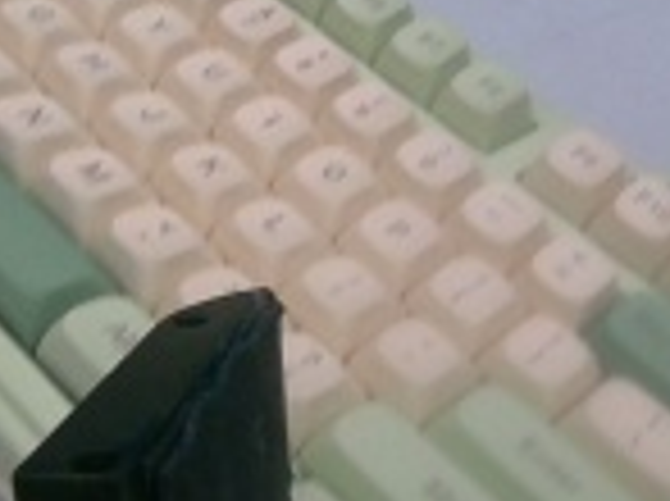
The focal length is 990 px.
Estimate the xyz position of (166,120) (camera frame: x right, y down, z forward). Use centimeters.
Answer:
(-3.2, -2.5, 20.7)

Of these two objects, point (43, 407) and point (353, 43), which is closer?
point (43, 407)

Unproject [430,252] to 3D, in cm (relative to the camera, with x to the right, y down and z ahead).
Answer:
(1.9, 0.1, 19.1)

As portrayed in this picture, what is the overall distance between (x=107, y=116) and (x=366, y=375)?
0.253 ft

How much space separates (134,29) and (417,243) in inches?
3.24

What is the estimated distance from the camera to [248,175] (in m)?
0.199

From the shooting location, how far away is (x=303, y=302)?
17.9 cm

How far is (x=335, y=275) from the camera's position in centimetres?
18.2

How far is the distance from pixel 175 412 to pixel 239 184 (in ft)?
0.402

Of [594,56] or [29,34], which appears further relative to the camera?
[594,56]

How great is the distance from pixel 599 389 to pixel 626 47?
0.193 m

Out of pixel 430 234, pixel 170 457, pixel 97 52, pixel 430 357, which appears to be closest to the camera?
pixel 170 457

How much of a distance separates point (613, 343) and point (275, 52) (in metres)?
0.103

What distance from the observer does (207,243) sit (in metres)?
0.191

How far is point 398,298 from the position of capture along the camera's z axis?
185mm

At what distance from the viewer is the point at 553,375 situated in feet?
0.563

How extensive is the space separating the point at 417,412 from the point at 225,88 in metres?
0.087

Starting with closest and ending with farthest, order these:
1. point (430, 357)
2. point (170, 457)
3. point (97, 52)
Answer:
point (170, 457), point (430, 357), point (97, 52)

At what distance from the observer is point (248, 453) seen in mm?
88

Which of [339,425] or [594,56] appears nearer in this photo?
[339,425]

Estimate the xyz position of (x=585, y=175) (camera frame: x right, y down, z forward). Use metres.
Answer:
(0.053, -0.016, 0.206)

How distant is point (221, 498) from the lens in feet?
0.265

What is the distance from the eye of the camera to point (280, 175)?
20.5 centimetres
